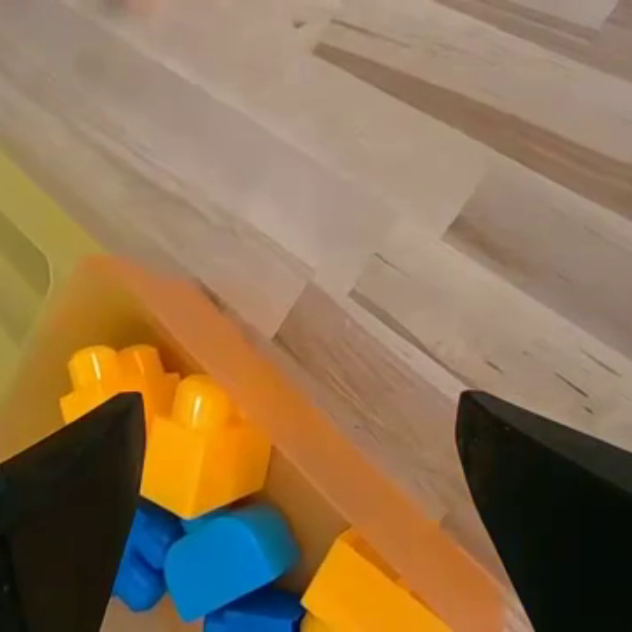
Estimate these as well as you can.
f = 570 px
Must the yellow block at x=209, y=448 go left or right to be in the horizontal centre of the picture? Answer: right
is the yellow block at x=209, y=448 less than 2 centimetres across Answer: no
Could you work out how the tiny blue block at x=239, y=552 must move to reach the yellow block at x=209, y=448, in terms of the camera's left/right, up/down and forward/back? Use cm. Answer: left by 1.2 centimetres, then up by 5.2 centimetres, then back by 1.9 centimetres
